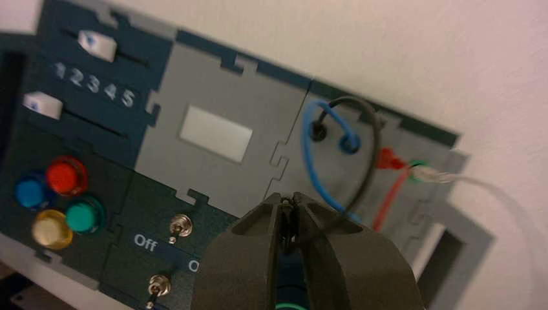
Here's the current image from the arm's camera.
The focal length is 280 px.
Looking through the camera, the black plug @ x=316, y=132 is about 18 centimeters away.
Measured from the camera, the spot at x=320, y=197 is 19 centimeters away.
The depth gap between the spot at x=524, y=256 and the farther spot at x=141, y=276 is 4 centimeters.
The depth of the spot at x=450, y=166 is 17 centimeters.
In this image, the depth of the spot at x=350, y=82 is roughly 18 centimeters.
